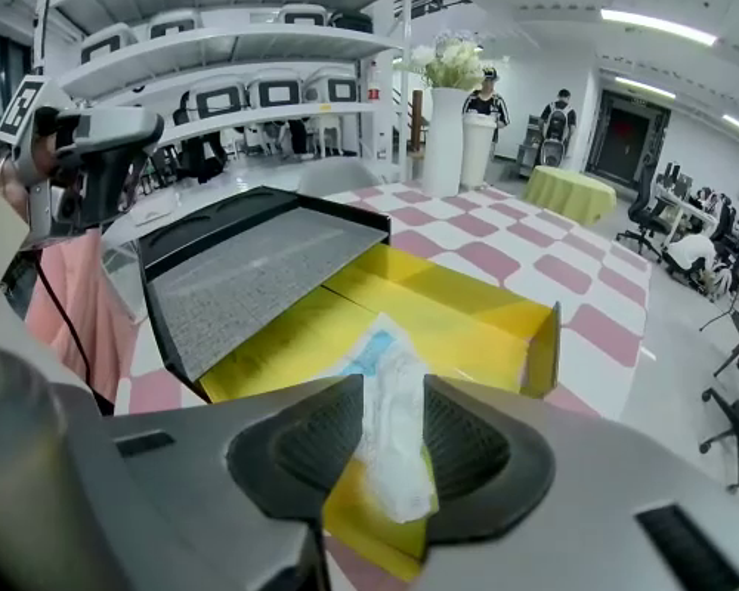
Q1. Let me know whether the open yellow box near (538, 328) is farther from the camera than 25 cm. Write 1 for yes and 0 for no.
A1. 0

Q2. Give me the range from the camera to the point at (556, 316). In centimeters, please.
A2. Roughly 13.6 cm

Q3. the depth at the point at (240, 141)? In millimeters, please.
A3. Roughly 4741 mm

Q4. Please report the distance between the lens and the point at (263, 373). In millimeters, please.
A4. Roughly 175 mm

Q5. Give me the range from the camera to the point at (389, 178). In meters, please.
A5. Roughly 1.510 m

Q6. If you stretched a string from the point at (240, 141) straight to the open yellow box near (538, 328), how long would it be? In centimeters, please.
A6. Roughly 712.2 cm

